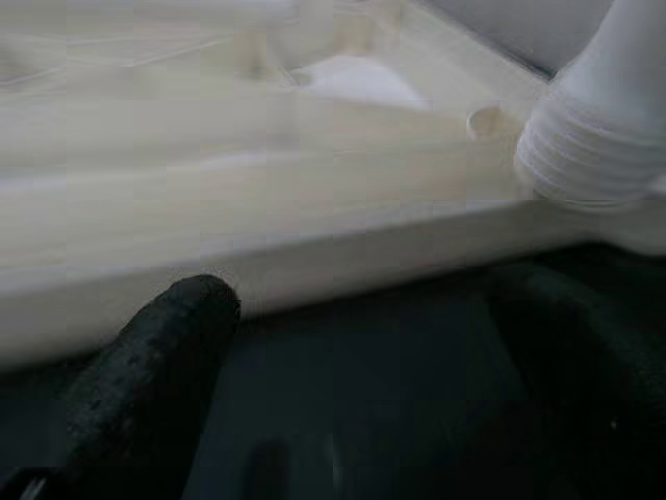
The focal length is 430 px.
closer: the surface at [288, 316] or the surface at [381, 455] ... The surface at [381, 455]
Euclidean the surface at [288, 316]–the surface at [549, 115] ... 12.6 centimetres
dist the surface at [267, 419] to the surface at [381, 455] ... 4.0 centimetres
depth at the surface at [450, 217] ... 16.7 centimetres
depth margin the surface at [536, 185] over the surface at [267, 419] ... 2.5 centimetres
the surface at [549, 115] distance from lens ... 15.7 centimetres
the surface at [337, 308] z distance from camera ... 17.6 centimetres
